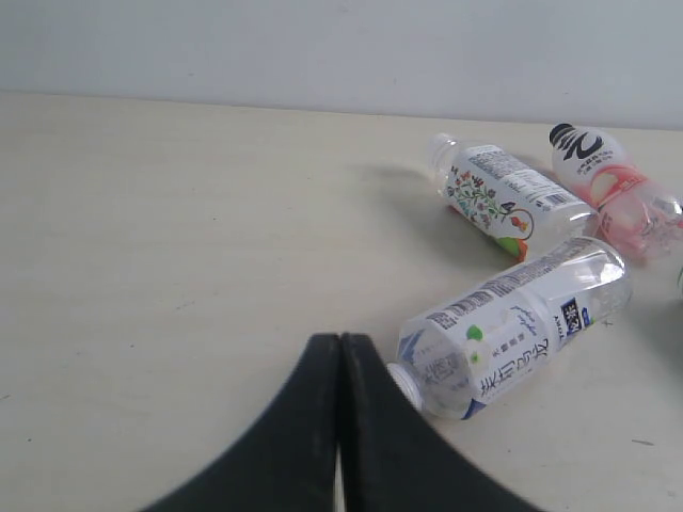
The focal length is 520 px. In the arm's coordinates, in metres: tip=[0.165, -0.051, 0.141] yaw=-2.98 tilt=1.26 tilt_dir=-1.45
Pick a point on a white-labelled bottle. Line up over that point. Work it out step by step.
White-labelled bottle: pixel (512, 325)
Where the gripper would land: below the picture
Offset right in the picture ≈ 0.116 m
Offset up in the picture ≈ 0.133 m
Picture right, in the arm's axes = (cos(yaw), sin(yaw)) = (cos(-2.98), sin(-2.98)) = (-0.987, -0.161)
Picture up, in the arm's axes = (-sin(yaw), cos(yaw)) = (0.161, -0.987)
Move = offset right × picture right + offset up × picture up = 0.116 × (-0.987, -0.161) + 0.133 × (0.161, -0.987) = (-0.093, -0.150) m
New position = tip + move = (0.165, -0.051) + (-0.093, -0.150) = (0.072, -0.201) m
Length of the move = √((-0.093)² + (-0.150)²) = 0.176 m
Lined up to begin with (within 0.02 m)? 0.176 ≥ 0.02, so no
